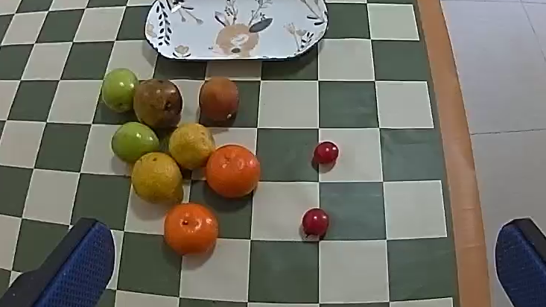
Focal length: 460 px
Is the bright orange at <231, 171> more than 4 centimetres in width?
Yes

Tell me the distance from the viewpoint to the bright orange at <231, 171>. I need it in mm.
Roughly 517 millimetres

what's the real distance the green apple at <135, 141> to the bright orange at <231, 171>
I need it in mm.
Roughly 129 millimetres

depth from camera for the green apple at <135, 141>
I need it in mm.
Roughly 538 millimetres

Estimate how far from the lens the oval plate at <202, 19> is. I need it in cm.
Roughly 68.6 centimetres

